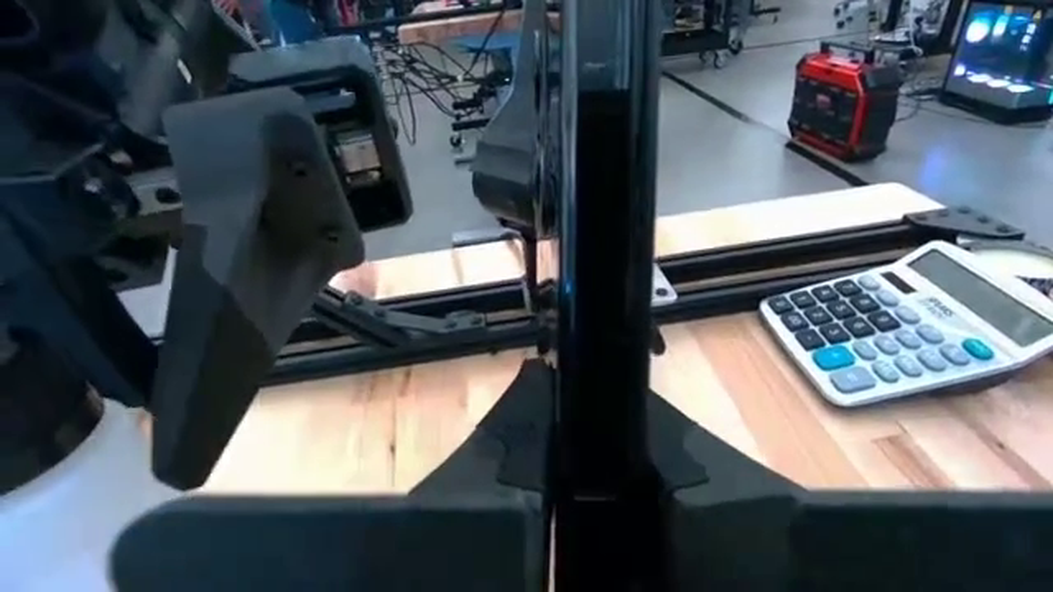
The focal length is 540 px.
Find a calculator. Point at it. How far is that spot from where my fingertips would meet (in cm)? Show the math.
Where the fingertips would meet: pixel (575, 387), depth ≈ 10.9 cm
Calculator: pixel (927, 326), depth ≈ 34.2 cm
Ahead = object depth - fingertip depth = 34.2 - 10.9 = 23.3 cm
Right of the fingertips ≈ 25.1 cm
Down from the fingertips ≈ 0.1 cm
Distance = √(ahead² + right² + down²) = √(23.3² + 25.1² + 0.1²) = 34.2 cm
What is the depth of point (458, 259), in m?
0.543
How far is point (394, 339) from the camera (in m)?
0.403
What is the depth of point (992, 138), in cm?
234.2
